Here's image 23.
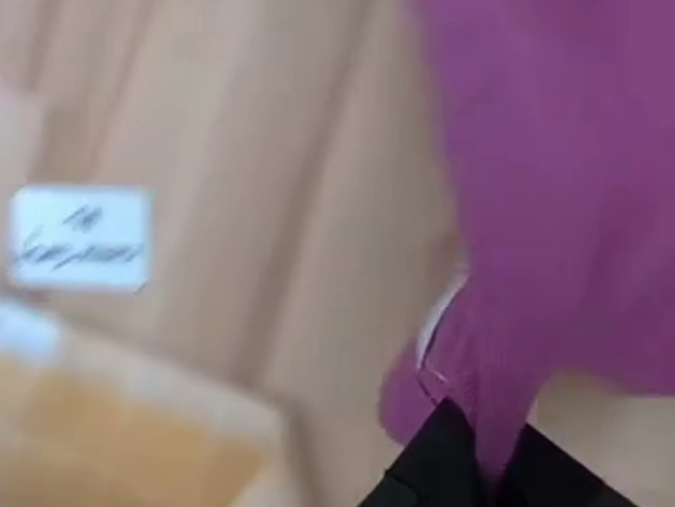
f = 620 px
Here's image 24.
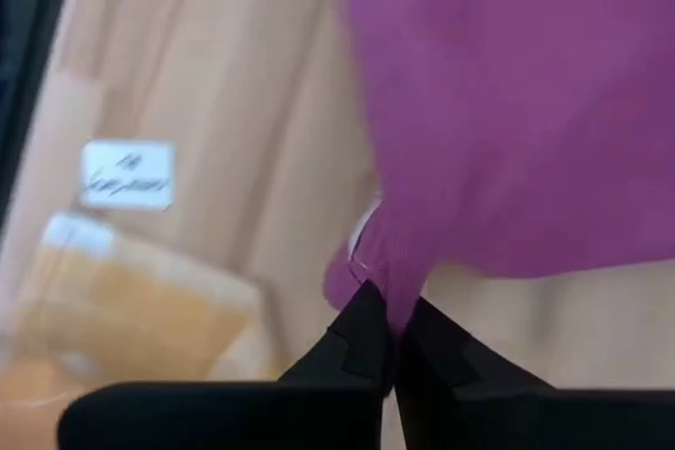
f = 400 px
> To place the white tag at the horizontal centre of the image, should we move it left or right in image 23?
Right
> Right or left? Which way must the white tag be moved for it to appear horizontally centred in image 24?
Right
